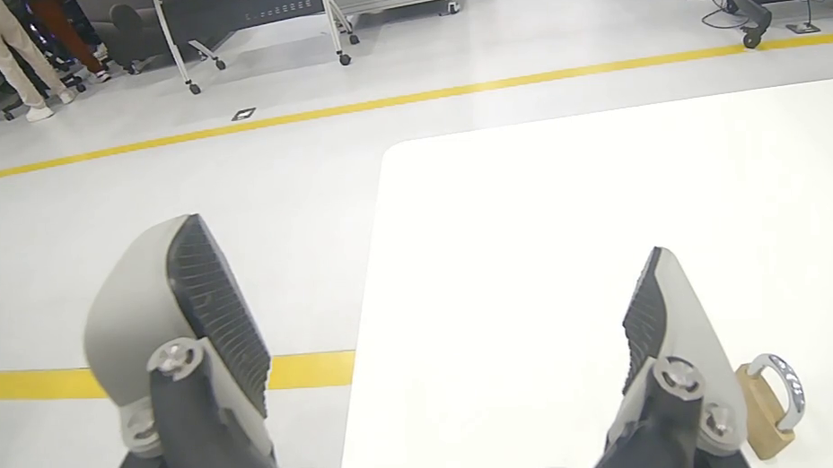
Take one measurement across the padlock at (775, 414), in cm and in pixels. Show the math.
Actual size ≈ 5.5 cm
Opposite edges: (764, 354), (782, 450)
Size in the image = √((782 − 764)² + (450 − 354)²) = 98 px
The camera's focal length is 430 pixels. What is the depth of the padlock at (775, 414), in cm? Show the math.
Depth = focal length × actual size / size in the image = 430 × 5.5 / 98 = 24.1 cm
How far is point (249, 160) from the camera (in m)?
1.99
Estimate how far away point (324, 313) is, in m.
1.26
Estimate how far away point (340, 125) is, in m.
2.06
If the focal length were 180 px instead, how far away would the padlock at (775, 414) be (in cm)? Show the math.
Depth = focal length × actual size / size in the image = 180 × 5.5 / 98 = 10.1 cm
